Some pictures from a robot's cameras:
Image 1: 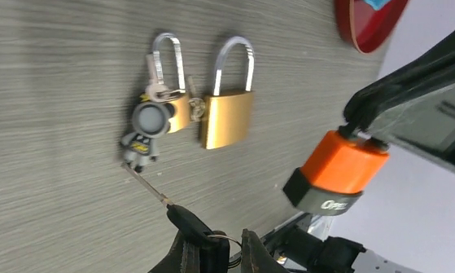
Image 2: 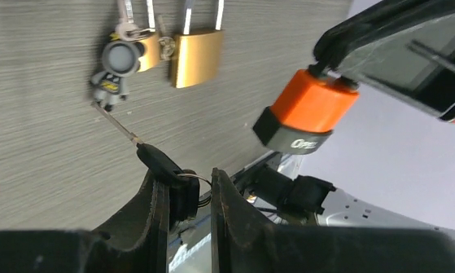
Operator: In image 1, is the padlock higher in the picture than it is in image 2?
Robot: no
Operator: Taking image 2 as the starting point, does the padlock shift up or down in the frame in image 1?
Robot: down
